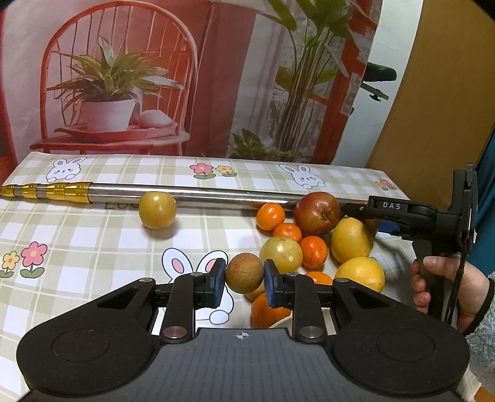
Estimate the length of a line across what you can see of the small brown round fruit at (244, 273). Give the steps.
Real size: about 2.6 cm
Opposite edges: (244, 252), (244, 294)
Apparent size = 294 - 252 = 42 px
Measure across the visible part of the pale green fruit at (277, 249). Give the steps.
Real size: about 4.7 cm
Opposite edges: (264, 242), (301, 264)
Apparent size = sqrt((301 - 264)^2 + (264 - 242)^2) = 43 px
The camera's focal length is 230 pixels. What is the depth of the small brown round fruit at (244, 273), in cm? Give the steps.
Distance = focal length * real size / apparent size = 230 * 2.6 / 42 = 14.2 cm
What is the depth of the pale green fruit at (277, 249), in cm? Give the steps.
Distance = focal length * real size / apparent size = 230 * 4.7 / 43 = 25.1 cm
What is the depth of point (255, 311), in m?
0.189
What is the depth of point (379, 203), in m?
0.233
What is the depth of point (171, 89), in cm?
48.7
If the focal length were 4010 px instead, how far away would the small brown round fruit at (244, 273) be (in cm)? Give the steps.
Distance = focal length * real size / apparent size = 4010 * 2.6 / 42 = 248.2 cm
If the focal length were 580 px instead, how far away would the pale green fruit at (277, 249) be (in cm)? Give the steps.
Distance = focal length * real size / apparent size = 580 * 4.7 / 43 = 63.4 cm
